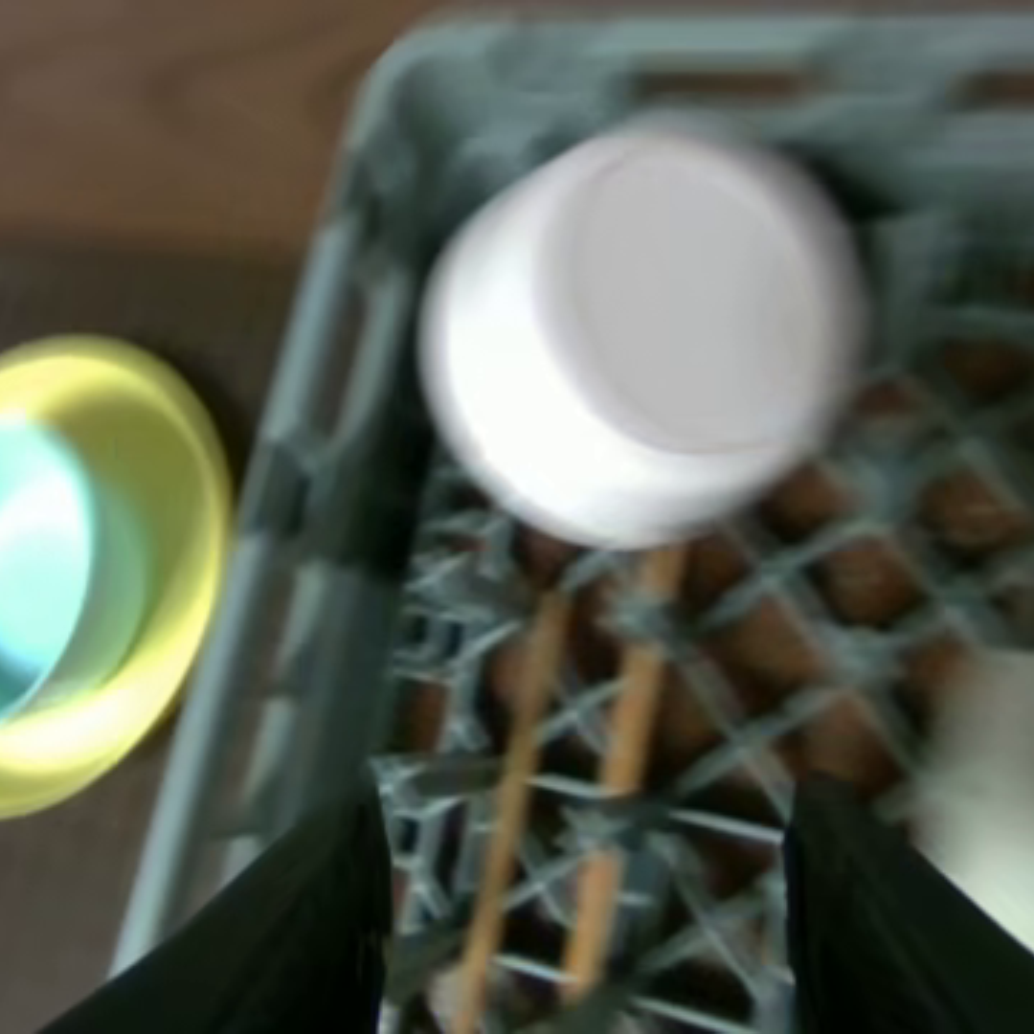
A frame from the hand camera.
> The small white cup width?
12.1cm.
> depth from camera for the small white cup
23.4cm.
